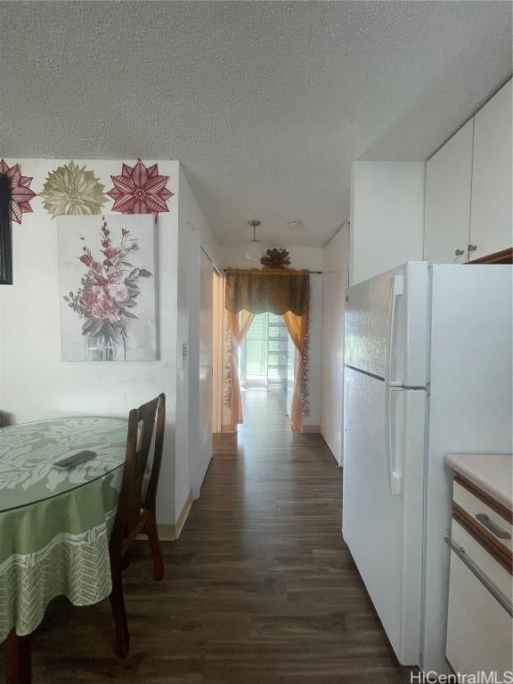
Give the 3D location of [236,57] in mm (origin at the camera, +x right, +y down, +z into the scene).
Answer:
(-78, -1108, 1170)

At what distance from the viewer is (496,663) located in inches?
35.2

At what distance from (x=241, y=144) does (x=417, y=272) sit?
125cm

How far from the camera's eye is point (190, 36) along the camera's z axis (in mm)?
1090

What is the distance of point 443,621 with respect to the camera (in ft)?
3.80

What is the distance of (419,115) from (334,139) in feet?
1.37

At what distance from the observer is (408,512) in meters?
1.16

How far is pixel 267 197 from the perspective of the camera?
2426mm

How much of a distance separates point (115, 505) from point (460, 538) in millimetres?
1336

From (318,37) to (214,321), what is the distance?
9.61 feet

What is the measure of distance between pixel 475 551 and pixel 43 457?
5.58ft

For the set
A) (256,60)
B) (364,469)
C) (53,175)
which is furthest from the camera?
(53,175)

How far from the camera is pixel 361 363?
1.57 m

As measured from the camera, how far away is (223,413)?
159 inches

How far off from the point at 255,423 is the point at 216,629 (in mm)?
3087

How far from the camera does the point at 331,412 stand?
11.3 ft

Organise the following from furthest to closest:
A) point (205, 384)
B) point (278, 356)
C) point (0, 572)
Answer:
point (278, 356)
point (205, 384)
point (0, 572)

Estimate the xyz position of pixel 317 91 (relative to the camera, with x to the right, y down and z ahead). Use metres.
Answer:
(0.27, -1.11, 1.33)

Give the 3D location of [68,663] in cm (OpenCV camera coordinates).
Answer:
(-77, 132, 123)

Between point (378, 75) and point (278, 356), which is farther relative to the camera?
point (278, 356)

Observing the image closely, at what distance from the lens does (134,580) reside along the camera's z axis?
165cm

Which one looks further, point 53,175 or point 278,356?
point 278,356

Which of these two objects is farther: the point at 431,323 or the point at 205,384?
the point at 205,384
